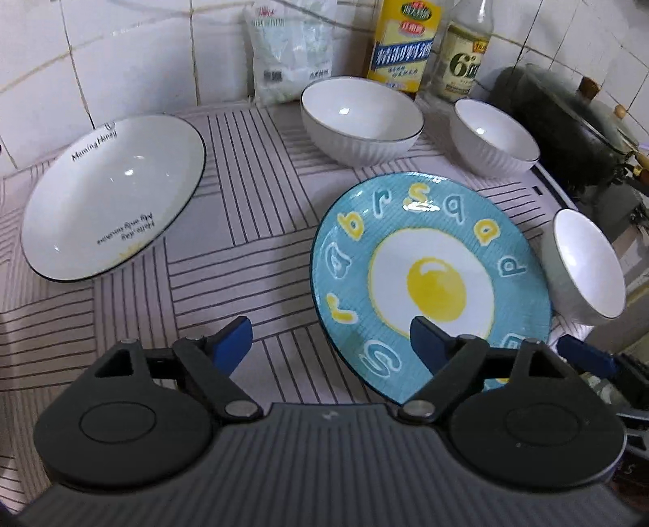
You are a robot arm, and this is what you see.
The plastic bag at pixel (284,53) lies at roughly 10.6 in from the camera.
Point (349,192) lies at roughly 8.8 in from the camera.
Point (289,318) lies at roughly 7.9 in from the camera.
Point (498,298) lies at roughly 8.9 in from the camera.
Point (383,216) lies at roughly 9.6 in from the camera.
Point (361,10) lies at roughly 11.7 in from the camera.
